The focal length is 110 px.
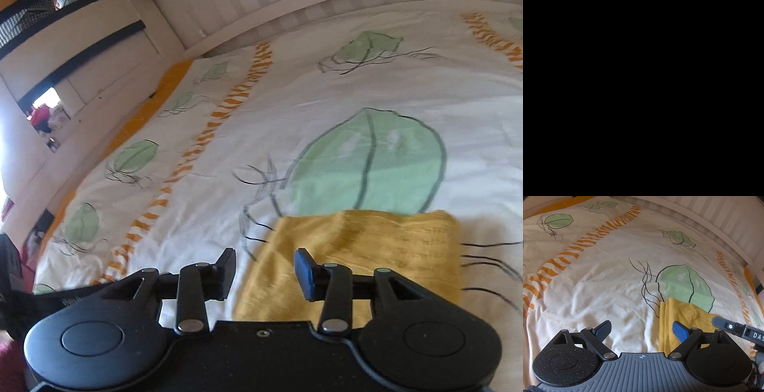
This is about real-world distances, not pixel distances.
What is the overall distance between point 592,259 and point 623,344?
0.25 m

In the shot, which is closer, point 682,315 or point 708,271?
point 682,315

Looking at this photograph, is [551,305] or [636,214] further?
[636,214]

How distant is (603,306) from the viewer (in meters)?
0.22

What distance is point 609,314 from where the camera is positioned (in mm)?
217

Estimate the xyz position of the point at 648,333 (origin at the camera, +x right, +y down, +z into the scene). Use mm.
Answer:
(14, 75, 223)

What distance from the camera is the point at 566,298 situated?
20.4cm

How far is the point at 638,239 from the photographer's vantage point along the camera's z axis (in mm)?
468

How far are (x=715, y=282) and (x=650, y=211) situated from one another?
0.75m

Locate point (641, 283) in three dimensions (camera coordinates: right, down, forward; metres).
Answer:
(-0.001, -0.036, 0.303)

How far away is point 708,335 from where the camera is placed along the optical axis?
8.5 cm

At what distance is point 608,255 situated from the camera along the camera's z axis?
0.33m

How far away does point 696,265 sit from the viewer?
0.49 metres

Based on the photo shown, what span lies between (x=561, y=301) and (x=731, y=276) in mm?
956

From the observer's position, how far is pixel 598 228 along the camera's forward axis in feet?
1.44

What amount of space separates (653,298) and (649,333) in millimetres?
99

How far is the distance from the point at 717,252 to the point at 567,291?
1107 millimetres

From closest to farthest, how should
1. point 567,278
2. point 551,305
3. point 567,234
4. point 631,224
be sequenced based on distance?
point 551,305 < point 567,278 < point 567,234 < point 631,224

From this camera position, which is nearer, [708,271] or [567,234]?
[567,234]

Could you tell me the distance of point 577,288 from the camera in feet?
0.75

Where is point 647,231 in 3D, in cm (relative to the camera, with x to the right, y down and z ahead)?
(3.2, -37.7, 57.0)

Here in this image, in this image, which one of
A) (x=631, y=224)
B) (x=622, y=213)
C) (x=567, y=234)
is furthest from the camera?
(x=622, y=213)

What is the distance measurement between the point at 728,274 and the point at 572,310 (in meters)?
0.89
